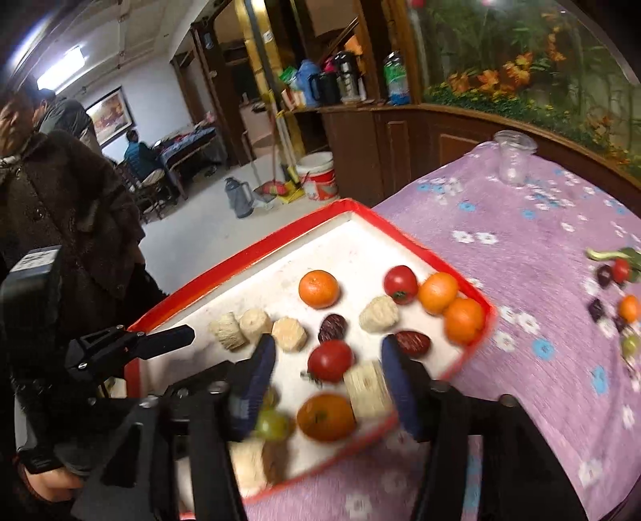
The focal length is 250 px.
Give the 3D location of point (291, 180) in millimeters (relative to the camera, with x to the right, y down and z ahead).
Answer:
(-316, -850, 2068)

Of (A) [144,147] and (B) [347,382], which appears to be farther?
(A) [144,147]

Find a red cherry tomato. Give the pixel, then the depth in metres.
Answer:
(330, 361), 0.155 metres

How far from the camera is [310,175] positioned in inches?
68.29

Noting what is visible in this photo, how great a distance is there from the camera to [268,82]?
1.538m

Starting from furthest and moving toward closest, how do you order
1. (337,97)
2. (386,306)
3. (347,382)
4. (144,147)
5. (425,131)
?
(144,147) > (337,97) > (425,131) > (386,306) > (347,382)

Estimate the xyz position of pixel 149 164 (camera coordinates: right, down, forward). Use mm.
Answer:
(-2211, -1378, 2248)

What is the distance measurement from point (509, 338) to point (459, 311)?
67mm

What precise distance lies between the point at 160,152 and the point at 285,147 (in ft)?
7.269

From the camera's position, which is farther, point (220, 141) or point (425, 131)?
point (220, 141)

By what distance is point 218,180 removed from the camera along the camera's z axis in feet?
9.927

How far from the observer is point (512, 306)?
18.3 centimetres

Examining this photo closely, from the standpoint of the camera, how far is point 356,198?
170.1cm

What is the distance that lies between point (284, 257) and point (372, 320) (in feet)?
0.436

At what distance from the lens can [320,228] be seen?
0.905 feet

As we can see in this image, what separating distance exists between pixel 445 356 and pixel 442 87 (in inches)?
54.52

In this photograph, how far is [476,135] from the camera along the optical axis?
908mm

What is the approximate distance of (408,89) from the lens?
99.4 cm
